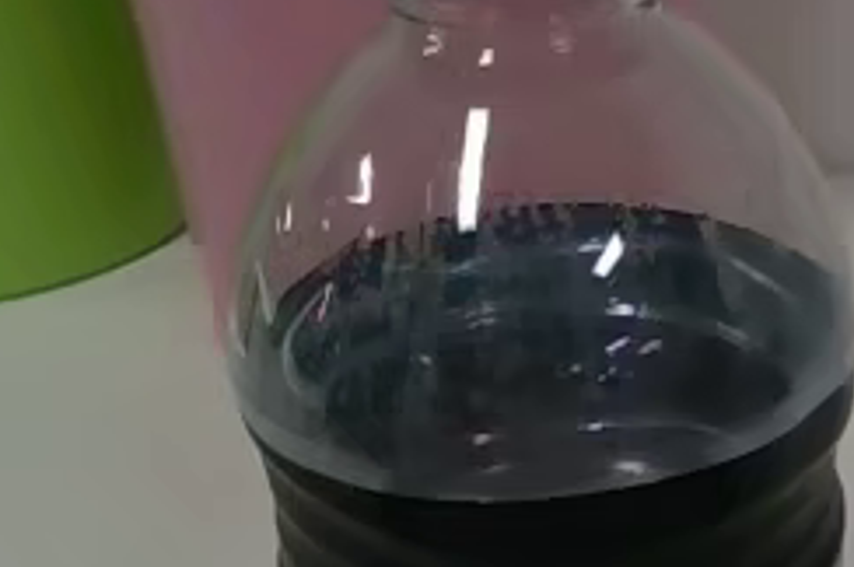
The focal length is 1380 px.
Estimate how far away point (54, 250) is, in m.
0.437
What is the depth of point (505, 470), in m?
0.130
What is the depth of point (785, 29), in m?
0.469
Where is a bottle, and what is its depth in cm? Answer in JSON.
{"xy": [544, 372], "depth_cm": 12.9}
